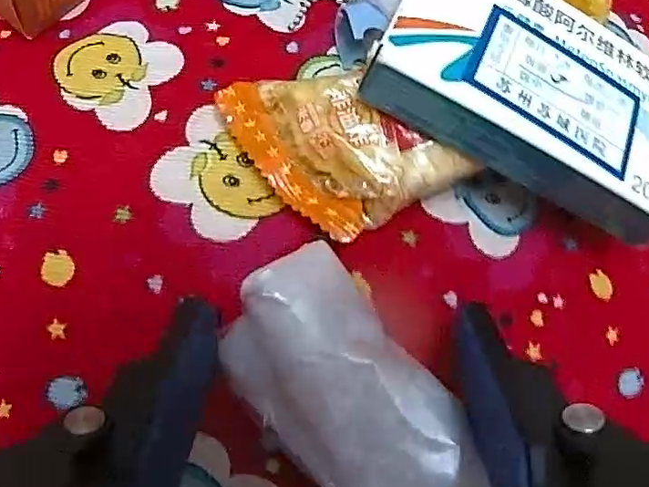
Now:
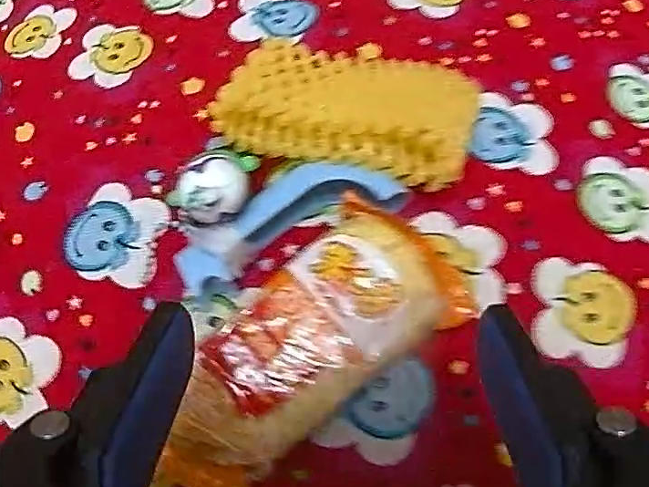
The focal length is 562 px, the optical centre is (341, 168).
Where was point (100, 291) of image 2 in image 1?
[243, 23]
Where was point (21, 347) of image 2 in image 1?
[140, 48]
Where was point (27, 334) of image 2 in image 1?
[151, 39]
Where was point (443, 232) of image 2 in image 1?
hidden
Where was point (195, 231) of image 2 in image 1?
out of view
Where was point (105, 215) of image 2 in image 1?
out of view
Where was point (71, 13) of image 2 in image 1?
out of view
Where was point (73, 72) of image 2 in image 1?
out of view
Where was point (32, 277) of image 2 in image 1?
out of view
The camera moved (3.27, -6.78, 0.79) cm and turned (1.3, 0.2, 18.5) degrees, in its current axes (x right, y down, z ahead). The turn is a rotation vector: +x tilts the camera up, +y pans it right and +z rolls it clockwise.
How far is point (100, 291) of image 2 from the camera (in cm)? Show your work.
Same point in image 1: (243, 23)
Lens distortion: too large to triangulate
Depth by eye ≈ 16.3 cm
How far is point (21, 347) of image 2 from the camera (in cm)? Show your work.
Same point in image 1: (140, 48)
Lens distortion: too large to triangulate
Depth by eye ≈ 15.0 cm
